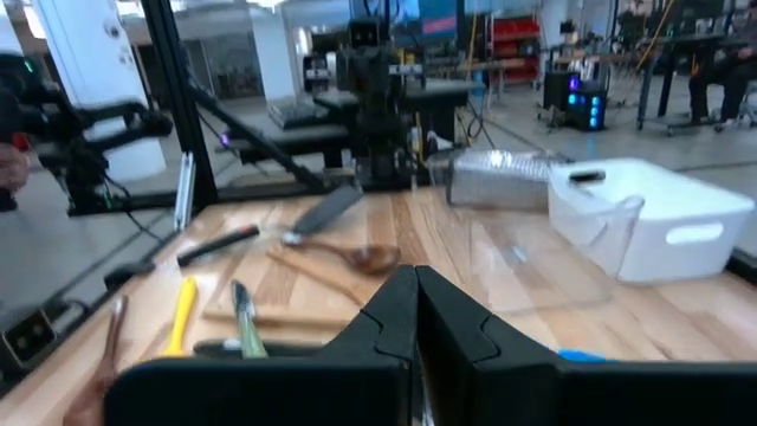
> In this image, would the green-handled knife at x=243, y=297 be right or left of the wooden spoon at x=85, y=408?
Right.
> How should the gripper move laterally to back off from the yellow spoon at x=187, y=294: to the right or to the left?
Right.
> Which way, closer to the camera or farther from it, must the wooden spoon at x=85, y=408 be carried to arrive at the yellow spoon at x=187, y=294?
Farther.
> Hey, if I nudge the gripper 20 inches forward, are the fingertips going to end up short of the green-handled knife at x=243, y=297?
No.
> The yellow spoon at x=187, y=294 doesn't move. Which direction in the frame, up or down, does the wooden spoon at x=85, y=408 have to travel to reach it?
Up.
